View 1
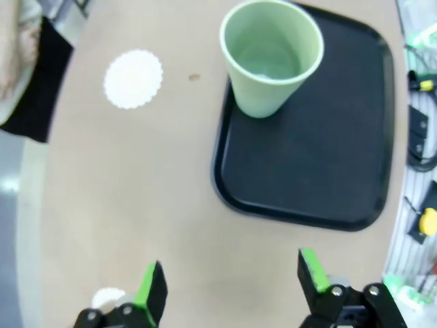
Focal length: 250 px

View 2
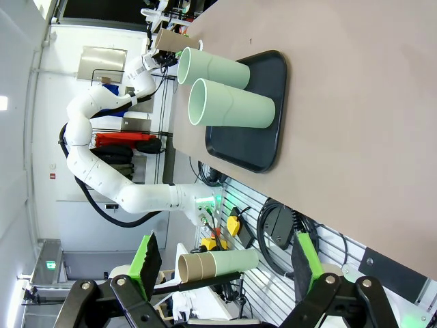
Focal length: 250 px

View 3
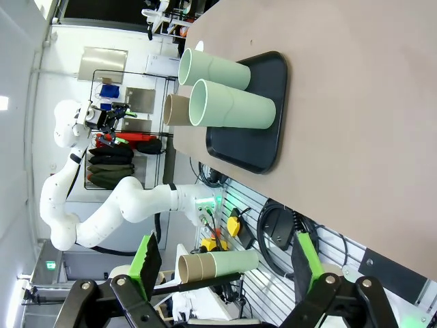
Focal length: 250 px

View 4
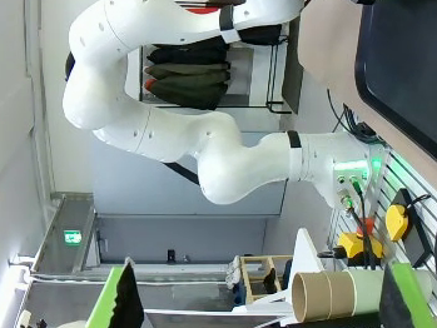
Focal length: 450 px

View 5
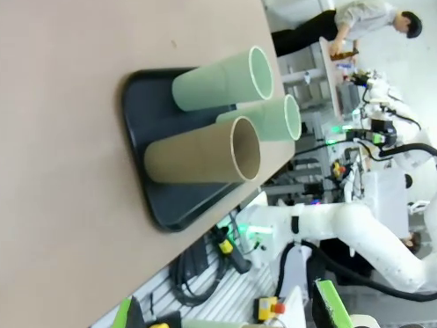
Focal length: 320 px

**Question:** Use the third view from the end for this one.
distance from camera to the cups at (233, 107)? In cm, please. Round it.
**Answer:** Approx. 43 cm

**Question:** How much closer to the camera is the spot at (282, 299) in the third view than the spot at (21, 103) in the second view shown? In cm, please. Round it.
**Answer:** 215 cm

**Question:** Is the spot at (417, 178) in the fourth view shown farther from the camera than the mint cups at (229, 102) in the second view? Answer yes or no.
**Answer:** Yes

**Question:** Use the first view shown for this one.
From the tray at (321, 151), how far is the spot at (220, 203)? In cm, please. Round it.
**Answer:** Approx. 16 cm

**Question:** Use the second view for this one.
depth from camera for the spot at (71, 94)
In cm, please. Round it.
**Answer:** Approx. 351 cm

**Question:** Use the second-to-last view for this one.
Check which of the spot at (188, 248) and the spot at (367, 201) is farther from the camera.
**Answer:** The spot at (188, 248)

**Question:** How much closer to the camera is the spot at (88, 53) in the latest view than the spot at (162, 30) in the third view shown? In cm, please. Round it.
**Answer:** 307 cm

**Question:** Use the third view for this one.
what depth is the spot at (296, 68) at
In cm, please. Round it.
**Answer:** Approx. 43 cm

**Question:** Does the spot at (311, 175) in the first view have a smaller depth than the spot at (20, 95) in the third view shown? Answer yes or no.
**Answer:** Yes

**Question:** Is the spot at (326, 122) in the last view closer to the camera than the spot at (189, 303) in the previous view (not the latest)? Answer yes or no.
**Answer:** Yes

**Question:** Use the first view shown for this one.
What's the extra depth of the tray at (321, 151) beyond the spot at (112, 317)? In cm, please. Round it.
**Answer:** Approx. 24 cm

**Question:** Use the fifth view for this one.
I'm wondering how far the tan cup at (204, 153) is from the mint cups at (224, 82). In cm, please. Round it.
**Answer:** Approx. 14 cm

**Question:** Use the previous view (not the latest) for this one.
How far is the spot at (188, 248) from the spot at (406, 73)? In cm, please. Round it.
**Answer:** Approx. 520 cm

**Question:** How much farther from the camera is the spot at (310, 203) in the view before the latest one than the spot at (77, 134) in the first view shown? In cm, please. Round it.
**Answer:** 369 cm

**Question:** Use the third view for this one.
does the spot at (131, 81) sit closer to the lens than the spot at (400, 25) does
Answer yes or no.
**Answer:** No

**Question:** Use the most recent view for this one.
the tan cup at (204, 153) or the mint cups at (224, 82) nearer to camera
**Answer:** The tan cup

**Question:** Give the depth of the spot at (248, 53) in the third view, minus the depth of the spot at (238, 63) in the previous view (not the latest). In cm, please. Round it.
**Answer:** -387 cm

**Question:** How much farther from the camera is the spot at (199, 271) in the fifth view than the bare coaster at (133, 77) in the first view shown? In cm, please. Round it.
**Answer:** 41 cm

